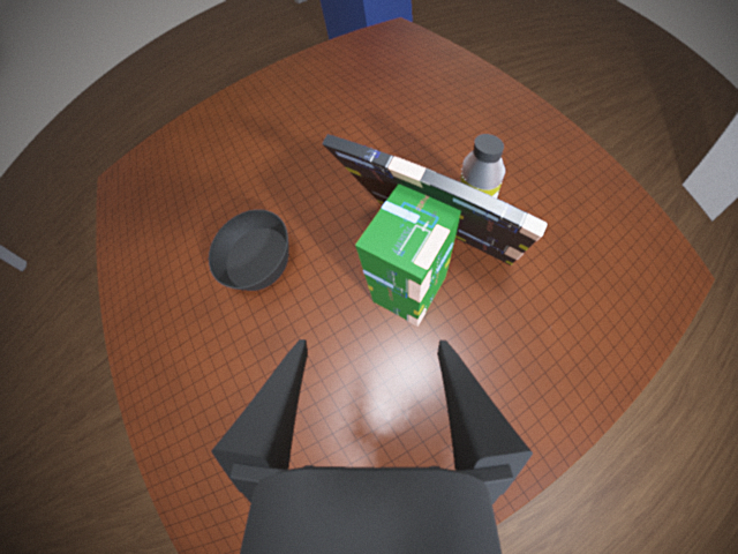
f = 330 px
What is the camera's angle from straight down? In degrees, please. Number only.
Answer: 25
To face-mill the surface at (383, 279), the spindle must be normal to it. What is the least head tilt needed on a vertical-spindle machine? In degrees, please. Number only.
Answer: 90
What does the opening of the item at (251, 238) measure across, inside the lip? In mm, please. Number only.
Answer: 103
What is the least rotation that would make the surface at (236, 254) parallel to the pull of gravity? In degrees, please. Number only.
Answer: 89
